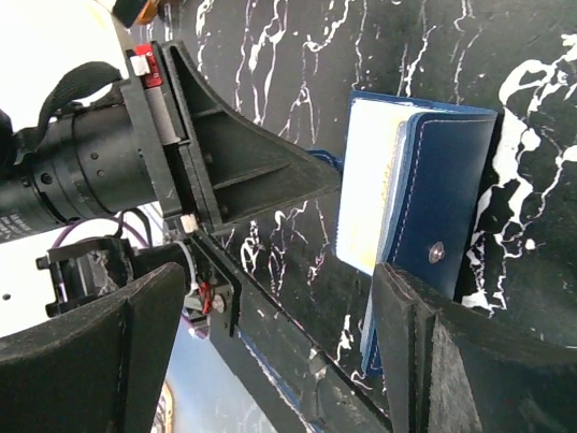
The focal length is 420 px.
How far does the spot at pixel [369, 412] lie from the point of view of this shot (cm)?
27.8 cm

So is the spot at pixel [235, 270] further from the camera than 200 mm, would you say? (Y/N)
Y

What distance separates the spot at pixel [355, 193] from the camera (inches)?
9.2 in

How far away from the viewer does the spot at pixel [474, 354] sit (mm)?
67 mm

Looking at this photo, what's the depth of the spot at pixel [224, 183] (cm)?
22.4 cm

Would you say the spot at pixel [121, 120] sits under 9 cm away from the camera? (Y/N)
N

